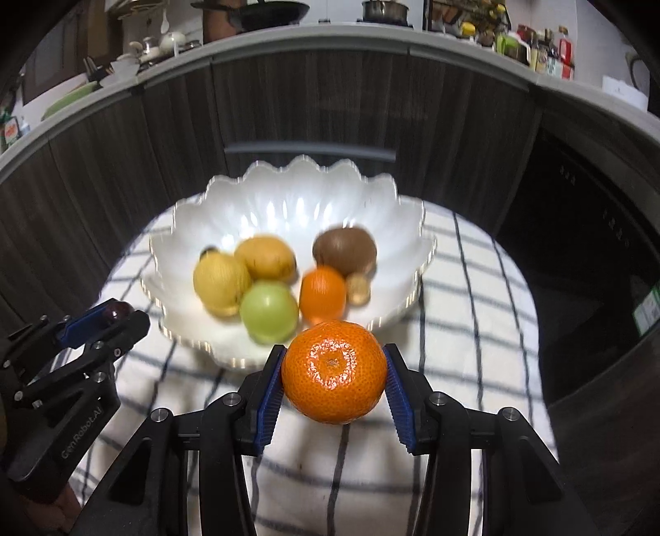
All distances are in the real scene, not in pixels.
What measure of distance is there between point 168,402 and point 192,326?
7.7cm

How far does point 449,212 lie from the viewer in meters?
0.37

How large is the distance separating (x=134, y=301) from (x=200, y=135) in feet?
2.53

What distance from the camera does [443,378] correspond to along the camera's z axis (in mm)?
199

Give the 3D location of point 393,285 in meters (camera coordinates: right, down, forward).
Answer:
(0.055, 0.002, 0.231)

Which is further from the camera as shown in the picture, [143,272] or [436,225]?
[436,225]

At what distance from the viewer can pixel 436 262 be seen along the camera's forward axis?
293 mm

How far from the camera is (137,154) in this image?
686 millimetres

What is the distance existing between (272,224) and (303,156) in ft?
1.72

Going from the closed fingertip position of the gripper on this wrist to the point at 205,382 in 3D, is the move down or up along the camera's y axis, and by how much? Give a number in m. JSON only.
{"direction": "down", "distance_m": 0.051}

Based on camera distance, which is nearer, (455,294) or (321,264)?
(321,264)

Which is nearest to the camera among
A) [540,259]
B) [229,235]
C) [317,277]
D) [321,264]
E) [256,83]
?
[317,277]

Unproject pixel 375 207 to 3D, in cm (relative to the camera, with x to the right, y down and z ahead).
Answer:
(5.0, -9.4, 29.9)

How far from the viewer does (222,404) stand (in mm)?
69

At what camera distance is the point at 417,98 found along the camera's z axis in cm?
52.8

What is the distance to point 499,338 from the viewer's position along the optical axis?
222mm

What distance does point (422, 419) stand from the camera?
66mm

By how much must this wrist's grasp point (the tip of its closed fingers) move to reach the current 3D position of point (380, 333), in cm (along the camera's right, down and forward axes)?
(4.1, 1.0, 10.1)

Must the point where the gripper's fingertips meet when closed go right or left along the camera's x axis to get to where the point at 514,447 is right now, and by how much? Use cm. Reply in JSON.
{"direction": "right", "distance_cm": 4.9}

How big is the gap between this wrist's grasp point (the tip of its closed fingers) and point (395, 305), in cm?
7.2

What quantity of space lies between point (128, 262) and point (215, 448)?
37.2cm

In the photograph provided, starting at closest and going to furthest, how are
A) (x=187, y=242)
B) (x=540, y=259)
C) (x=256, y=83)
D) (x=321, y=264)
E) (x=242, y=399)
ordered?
(x=242, y=399) → (x=321, y=264) → (x=187, y=242) → (x=540, y=259) → (x=256, y=83)

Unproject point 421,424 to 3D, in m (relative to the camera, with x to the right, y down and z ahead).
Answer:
(0.026, 0.042, 0.064)

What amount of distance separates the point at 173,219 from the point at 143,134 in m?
0.90

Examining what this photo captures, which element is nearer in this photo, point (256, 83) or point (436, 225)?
point (436, 225)

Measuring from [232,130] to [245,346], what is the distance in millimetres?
804

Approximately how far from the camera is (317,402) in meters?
0.09
